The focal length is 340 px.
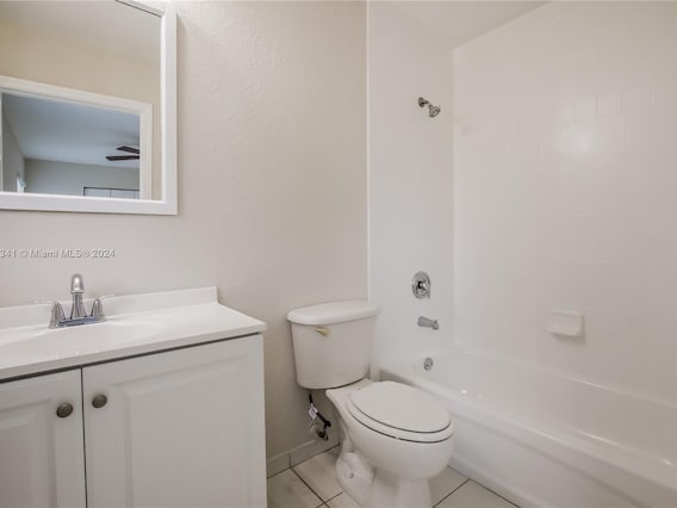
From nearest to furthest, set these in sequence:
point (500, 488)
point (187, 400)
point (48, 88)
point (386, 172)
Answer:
1. point (187, 400)
2. point (48, 88)
3. point (500, 488)
4. point (386, 172)

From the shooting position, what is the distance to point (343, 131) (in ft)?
5.77

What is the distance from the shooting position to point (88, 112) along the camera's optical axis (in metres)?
1.17

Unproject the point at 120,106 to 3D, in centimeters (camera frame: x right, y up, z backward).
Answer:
(-77, 52, -122)

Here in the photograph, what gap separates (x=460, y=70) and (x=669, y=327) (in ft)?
5.97

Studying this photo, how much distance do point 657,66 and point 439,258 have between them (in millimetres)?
1361

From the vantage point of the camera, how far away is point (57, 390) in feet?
2.43

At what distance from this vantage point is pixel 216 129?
138 centimetres

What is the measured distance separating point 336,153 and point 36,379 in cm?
141

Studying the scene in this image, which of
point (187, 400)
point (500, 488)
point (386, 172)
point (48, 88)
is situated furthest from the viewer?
point (386, 172)

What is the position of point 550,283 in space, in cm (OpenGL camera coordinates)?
(117, -16, -187)

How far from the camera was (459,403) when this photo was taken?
1518mm

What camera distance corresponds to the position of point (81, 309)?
3.51 ft

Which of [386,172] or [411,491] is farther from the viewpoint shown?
[386,172]

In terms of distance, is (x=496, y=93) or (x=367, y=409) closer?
(x=367, y=409)

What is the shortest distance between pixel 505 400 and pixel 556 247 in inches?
36.0

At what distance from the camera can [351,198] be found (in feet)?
5.88

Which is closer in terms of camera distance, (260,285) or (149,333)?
(149,333)

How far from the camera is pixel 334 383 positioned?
1554 millimetres

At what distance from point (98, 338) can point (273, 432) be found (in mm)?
902

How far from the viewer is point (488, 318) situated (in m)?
2.14

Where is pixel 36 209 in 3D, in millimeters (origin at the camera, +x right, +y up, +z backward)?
(-920, 136, -1055)

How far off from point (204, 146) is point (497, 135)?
1.69 m
